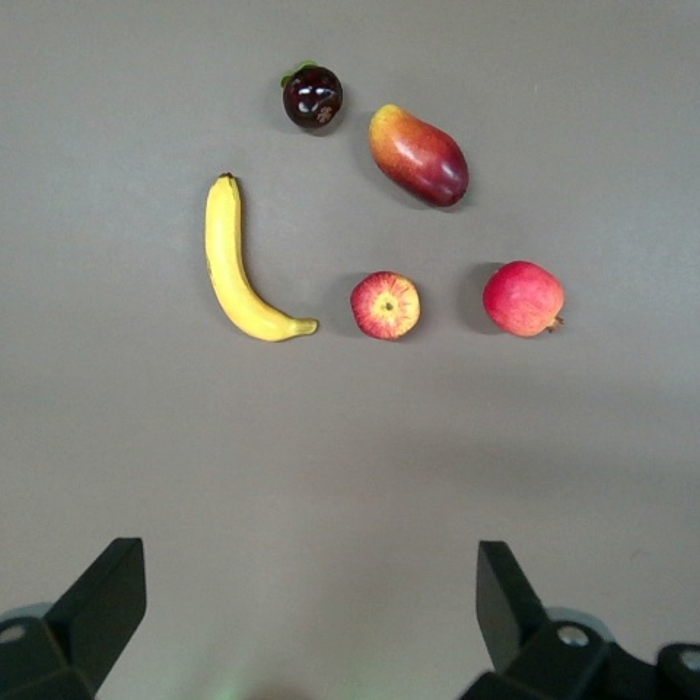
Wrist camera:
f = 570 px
Input: To pick up the red-orange mango, how wide is it across (centimeters)? Number only.
Output: 6.6
Input: Determine the physical width of the small dark fruit at [314, 96]. Measure in centimeters. Number only.
Output: 6.2
Input: Length of the red-orange mango (longest side) (centimeters)? Number only.
Output: 12.0
Input: Work out how far the small dark fruit at [314, 96] is from the camera's viewpoint. Measure in centimeters. Number only.
Output: 56.0
Input: How far is the red-orange mango at [417, 155] away from the apple at [385, 306] (centimeters)? Number only.
Output: 15.3
Input: From the camera, how far is the pinkish-red round fruit at [524, 298] (centimeters)? Number only.
Output: 55.5
Input: If you measured straight from the pinkish-red round fruit at [524, 298] to the small dark fruit at [314, 96] with a ruler, what would you get (centimeters)? Number only.
Output: 28.8
